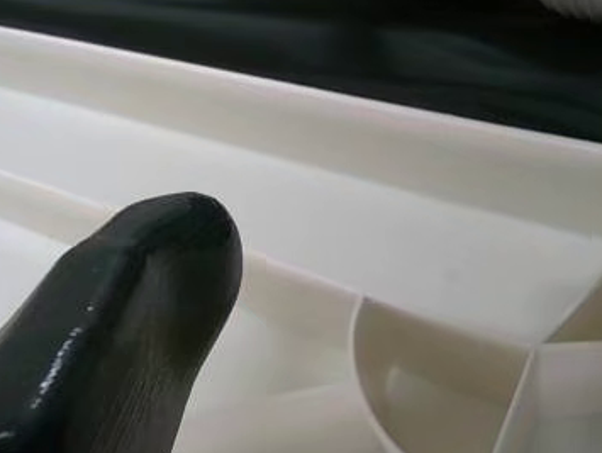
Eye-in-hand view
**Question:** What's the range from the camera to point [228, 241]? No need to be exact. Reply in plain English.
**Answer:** 0.10 m.

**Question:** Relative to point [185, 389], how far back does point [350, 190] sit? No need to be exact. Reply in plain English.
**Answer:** 0.10 m.

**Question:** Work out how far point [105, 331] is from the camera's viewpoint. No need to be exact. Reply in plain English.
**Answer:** 0.07 m from the camera.

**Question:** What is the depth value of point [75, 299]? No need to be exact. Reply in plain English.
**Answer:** That's 0.07 m.

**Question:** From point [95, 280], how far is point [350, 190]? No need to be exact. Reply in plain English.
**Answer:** Close to 0.12 m.

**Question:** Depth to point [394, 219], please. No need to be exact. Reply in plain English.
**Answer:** Approximately 0.18 m.

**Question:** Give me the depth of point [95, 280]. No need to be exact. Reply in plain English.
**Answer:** Estimated at 0.07 m.

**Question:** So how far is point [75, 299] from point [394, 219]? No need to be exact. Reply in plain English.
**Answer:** The distance is about 0.12 m.

